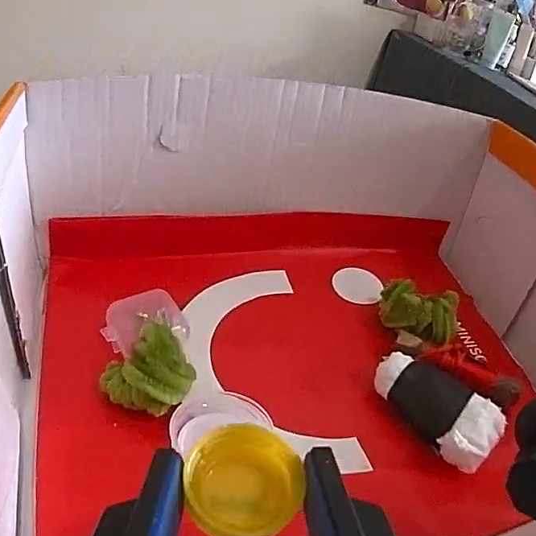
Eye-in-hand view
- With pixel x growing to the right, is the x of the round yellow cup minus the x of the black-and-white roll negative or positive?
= negative
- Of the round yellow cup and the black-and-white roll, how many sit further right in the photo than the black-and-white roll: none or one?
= none
